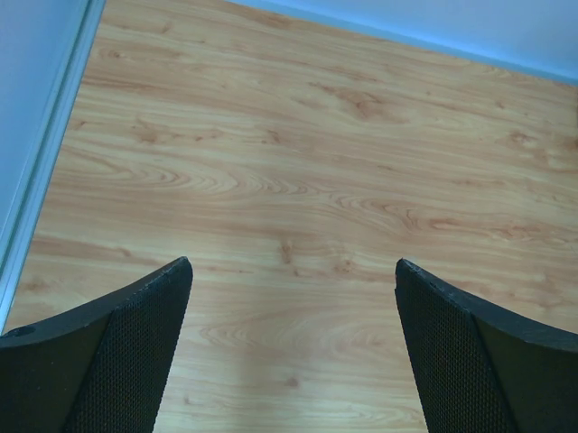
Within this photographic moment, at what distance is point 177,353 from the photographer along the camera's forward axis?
434mm

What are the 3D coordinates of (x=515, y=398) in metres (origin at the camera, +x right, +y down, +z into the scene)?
(0.043, 0.035, 0.067)

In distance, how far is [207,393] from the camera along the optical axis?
428 mm

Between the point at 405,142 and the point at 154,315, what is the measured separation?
0.56 m

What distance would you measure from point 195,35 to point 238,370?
0.51 metres

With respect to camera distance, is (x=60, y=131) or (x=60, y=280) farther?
(x=60, y=131)

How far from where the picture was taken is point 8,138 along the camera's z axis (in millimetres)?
437

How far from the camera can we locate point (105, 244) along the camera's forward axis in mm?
450

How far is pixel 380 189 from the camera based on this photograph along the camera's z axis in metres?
0.56

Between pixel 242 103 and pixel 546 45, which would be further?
pixel 546 45

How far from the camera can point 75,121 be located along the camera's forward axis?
0.49m

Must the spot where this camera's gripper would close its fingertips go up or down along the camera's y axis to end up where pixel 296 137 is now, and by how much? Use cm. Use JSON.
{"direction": "up", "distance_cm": 14.8}

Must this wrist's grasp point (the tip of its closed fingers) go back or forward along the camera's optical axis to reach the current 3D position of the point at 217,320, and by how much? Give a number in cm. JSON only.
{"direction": "forward", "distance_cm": 30.4}

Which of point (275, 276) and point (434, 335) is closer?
point (434, 335)

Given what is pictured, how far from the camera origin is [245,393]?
437 mm

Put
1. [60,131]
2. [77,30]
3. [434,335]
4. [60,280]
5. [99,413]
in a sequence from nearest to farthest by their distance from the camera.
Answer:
[99,413] < [434,335] < [60,280] < [60,131] < [77,30]

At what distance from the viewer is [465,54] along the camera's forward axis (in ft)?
2.21

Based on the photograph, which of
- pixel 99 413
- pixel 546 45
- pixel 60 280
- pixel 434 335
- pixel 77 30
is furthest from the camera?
pixel 546 45

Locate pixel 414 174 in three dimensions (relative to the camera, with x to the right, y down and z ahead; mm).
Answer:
(196, -73, 576)

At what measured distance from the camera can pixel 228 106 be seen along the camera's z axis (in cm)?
54.1

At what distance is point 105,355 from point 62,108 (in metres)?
0.53

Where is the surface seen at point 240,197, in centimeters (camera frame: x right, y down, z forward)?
(-7.8, -3.2, 50.5)

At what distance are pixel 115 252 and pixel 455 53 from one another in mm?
686

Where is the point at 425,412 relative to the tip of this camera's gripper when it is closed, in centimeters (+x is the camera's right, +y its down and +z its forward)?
(4.4, 4.3, -3.5)

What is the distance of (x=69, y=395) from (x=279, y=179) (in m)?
0.47

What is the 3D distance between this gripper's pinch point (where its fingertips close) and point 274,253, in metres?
0.35

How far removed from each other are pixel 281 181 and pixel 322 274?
0.489ft
